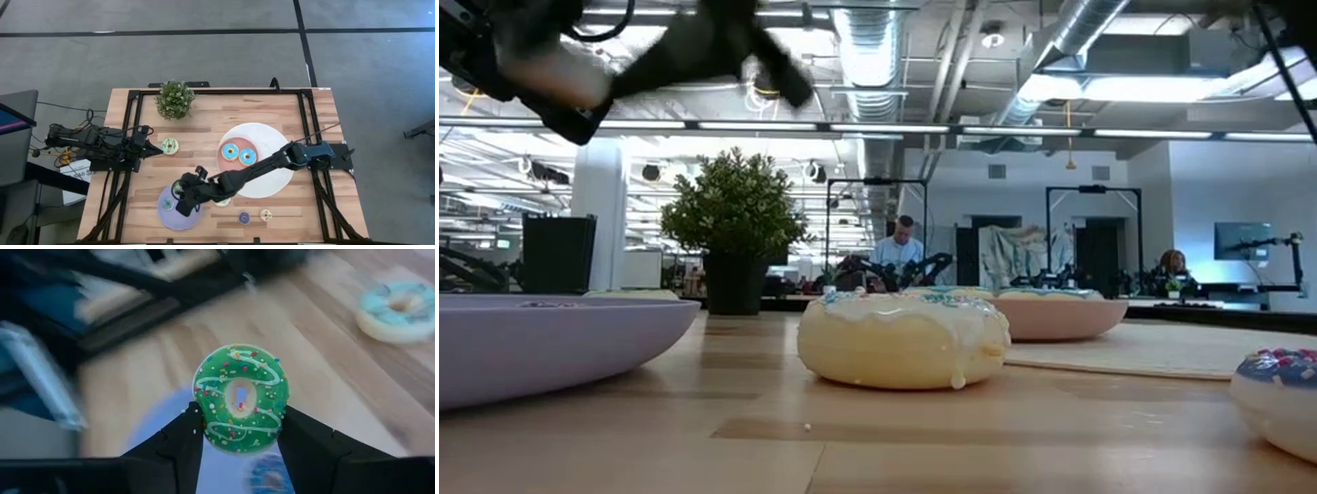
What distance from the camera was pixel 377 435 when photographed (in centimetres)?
21.1

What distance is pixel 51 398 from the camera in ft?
0.962

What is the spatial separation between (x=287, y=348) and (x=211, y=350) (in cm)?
10.4

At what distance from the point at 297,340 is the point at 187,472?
25.8 centimetres

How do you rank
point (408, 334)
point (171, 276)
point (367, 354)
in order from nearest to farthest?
point (408, 334), point (367, 354), point (171, 276)

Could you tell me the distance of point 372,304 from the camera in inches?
10.15

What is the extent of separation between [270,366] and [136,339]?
32.3cm

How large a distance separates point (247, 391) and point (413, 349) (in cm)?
26.0

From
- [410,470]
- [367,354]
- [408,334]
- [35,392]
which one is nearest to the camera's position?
[410,470]

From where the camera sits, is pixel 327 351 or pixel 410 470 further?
pixel 327 351

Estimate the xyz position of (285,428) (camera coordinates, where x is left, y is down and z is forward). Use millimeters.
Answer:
(-28, 23, 91)

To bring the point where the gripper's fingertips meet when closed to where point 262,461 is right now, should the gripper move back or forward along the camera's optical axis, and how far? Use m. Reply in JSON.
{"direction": "forward", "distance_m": 0.096}

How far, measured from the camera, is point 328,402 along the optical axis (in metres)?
0.239

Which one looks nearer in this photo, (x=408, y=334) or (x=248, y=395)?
(x=248, y=395)

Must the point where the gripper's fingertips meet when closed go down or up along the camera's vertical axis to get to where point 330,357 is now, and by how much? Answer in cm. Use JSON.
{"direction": "up", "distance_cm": 3.7}

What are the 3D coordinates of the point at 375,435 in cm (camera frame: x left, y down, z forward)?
(-15.3, 6.0, 21.2)

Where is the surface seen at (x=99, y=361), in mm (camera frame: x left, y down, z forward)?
(196, -19, 363)

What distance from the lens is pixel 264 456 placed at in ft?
0.679

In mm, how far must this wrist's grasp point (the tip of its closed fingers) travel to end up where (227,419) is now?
18

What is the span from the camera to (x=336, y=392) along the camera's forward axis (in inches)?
9.55

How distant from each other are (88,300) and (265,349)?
0.373m

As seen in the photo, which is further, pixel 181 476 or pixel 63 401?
pixel 63 401

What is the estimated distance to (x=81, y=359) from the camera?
36.1 cm

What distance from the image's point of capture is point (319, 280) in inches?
13.30

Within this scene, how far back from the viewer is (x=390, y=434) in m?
0.209

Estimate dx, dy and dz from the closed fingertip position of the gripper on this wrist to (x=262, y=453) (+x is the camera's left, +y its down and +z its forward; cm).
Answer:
(-3.2, 5.7, 10.0)

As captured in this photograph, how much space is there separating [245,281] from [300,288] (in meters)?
0.090
